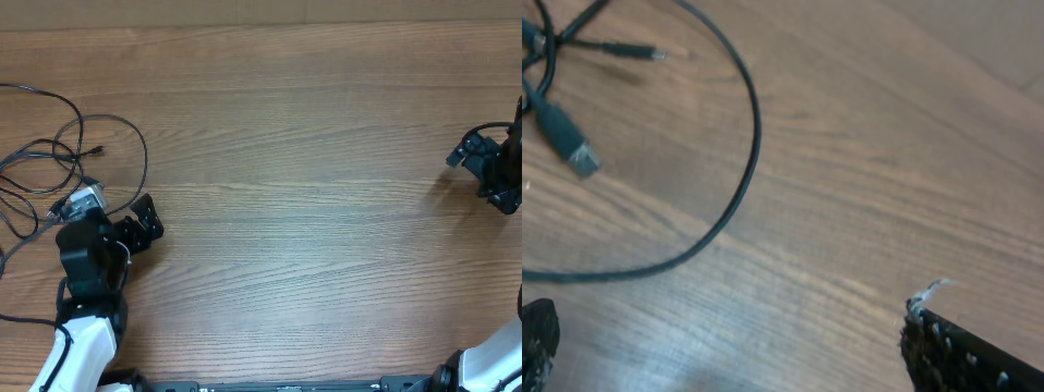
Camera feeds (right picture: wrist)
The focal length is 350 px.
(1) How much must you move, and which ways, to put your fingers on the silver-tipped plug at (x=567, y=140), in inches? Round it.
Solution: 3 in to the left / 1 in up / 4 in forward.
